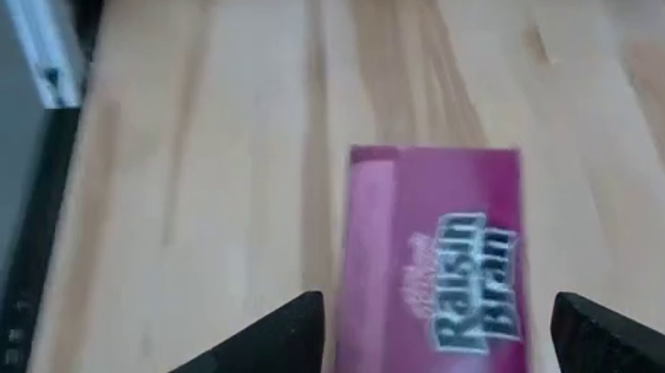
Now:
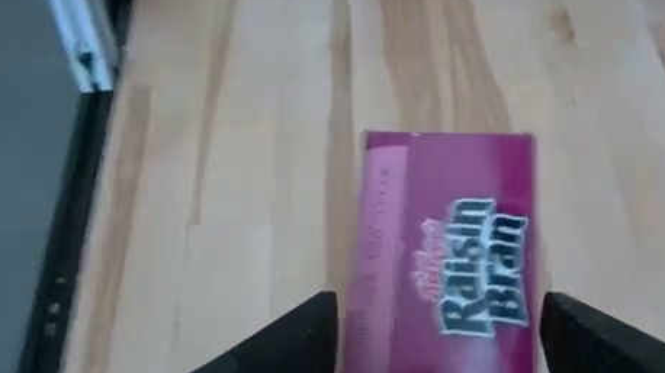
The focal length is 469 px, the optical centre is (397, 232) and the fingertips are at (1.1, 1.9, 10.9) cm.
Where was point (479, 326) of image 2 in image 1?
[473, 342]
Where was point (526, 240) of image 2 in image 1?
[516, 254]
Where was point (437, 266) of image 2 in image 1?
[428, 281]
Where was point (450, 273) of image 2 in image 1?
[442, 289]
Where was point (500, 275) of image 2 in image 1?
[492, 289]
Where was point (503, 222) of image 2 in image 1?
[492, 237]
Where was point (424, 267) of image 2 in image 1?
[415, 283]
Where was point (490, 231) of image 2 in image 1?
[480, 246]
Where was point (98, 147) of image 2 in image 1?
[63, 165]
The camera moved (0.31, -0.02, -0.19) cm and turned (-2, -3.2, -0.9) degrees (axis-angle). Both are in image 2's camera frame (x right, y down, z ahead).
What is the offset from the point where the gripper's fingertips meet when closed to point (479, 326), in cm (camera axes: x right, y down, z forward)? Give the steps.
Match in image 1: (473, 342)
Lens distortion: small
Corrected for the turn = (473, 342) rotated by (2, 3.2, 0.9) degrees = (498, 327)
Parallax in x = 498 - 479 = 19 px
Pixels from centre = 498 - 397 = 101 px
Depth = (focal length * move right - pixels from centre * move ahead) / parallax = (469 * 0.31 - 101 * (-0.19)) / 19 = (145.39 - (-19.19)) / 19 = 164.58 / 19 = 8.7 cm
Right of the camera = (x - centre x) * depth / focal length = (479 - 397) * 8.7 / 469 = 1.5 cm
Down from the camera = (y - centre y) * depth / focal length = (326 - 232) * 8.7 / 469 = 1.7 cm
Offset = (right, down, depth) - fingertips = (1.5, 1.7, 8.7) - (1.1, 1.9, 10.9) = (0.4, -0.2, -2.2) cm
Between the fingers? yes
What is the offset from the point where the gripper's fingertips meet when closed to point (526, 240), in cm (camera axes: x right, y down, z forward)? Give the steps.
Match in image 1: (516, 254)
Lens distortion: small
Corrected for the turn = (516, 254) rotated by (2, 3.2, 0.9) degrees = (544, 240)
Parallax in x = 544 - 526 = 18 px
Pixels from centre = 544 - 397 = 147 px
Depth = (focal length * move right - pixels from centre * move ahead) / parallax = (469 * 0.31 - 147 * (-0.19)) / 18 = (145.39 - (-27.93)) / 18 = 173.32 / 18 = 9.6 cm
Right of the camera = (x - centre x) * depth / focal length = (526 - 397) * 9.6 / 469 = 2.6 cm
Down from the camera = (y - centre y) * depth / focal length = (240 - 232) * 9.6 / 469 = 0.2 cm
Offset = (right, down, depth) - fingertips = (2.6, 0.2, 9.6) - (1.1, 1.9, 10.9) = (1.5, -1.7, -1.3) cm
Between the fingers? no
